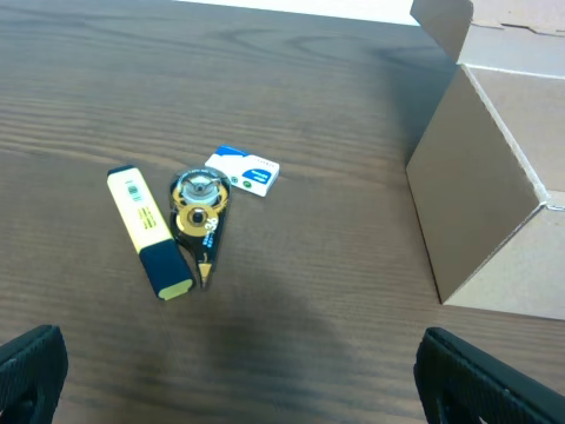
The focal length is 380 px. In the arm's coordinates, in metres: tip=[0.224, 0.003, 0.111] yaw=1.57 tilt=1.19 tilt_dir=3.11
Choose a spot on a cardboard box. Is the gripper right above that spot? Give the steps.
Cardboard box: at (511, 169)
Going straight down, the gripper lands: below the image
Gap right in the image ≈ 0.147 m
Gap up in the image ≈ 0.112 m
Image right, in the arm's axes = (cos(yaw), sin(yaw)) = (cos(1.57), sin(1.57)) = (0.001, 1.000)
Image up, in the arm's axes = (-sin(yaw), cos(yaw)) = (-1.000, 0.001)
Move = gap right × image right + gap up × image up = 0.147 × (0.001, 1.000) + 0.112 × (-1.000, 0.001) = (-0.112, 0.147) m
New position = tip + move = (0.224, 0.003) + (-0.112, 0.147) = (0.112, 0.150) m
Distance to move = √((-0.112)² + 0.147²) = 0.185 m
Lined up (within 0.02 m)? 0.185 ≥ 0.02, so no
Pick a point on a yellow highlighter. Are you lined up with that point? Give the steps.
Yellow highlighter: at (168, 272)
Going straight down, the gripper lands: below the image
Gap right in the image ≈ -0.033 m
Gap up in the image ≈ 0.091 m
Image right, in the arm's axes = (cos(yaw), sin(yaw)) = (cos(1.57), sin(1.57)) = (0.001, 1.000)
Image up, in the arm's axes = (-sin(yaw), cos(yaw)) = (-1.000, 0.001)
Move = gap right × image right + gap up × image up = -0.033 × (0.001, 1.000) + 0.091 × (-1.000, 0.001) = (-0.091, -0.033) m
New position = tip + move = (0.224, 0.003) + (-0.091, -0.033) = (0.133, -0.030) m
Distance to move = √((-0.091)² + (-0.033)²) = 0.097 m
Lined up (within 0.02 m)? 0.097 ≥ 0.02, so no
